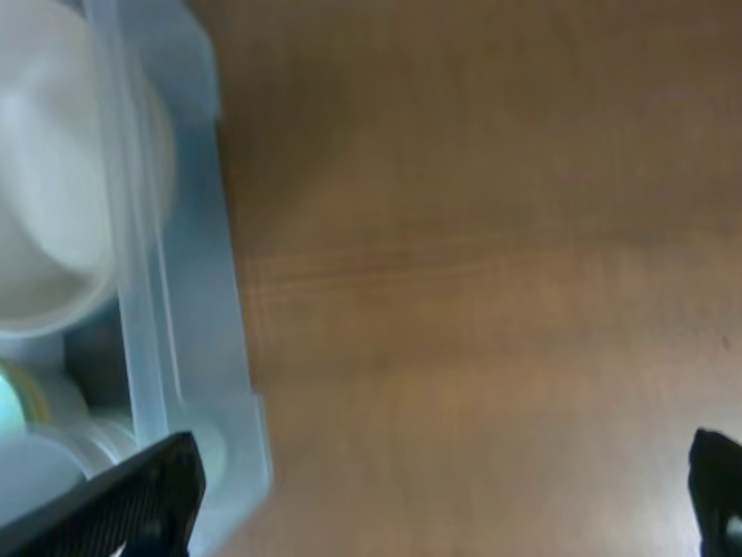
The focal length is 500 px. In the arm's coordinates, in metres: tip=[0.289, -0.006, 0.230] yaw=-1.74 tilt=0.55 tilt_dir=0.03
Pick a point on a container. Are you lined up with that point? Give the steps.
Container: pixel (194, 252)
Where the gripper would land: (479, 368)
Offset right in the picture: about -0.205 m
Offset up in the picture: about 0.079 m
Picture right, in the arm's axes = (cos(yaw), sin(yaw)) = (cos(-1.74), sin(-1.74)) = (-0.168, -0.986)
Picture up, in the arm's axes = (-sin(yaw), cos(yaw)) = (0.986, -0.168)
Move = offset right * picture right + offset up * picture up = -0.205 * (-0.168, -0.986) + 0.079 * (0.986, -0.168) = (0.112, 0.189) m
New position = tip + move = (0.289, -0.006) + (0.112, 0.189) = (0.401, 0.183) m
Length of the move = sqrt(0.112^2 + 0.189^2) = 0.220 m
Lined up (within 0.02 m)? 0.220 >= 0.02, so no
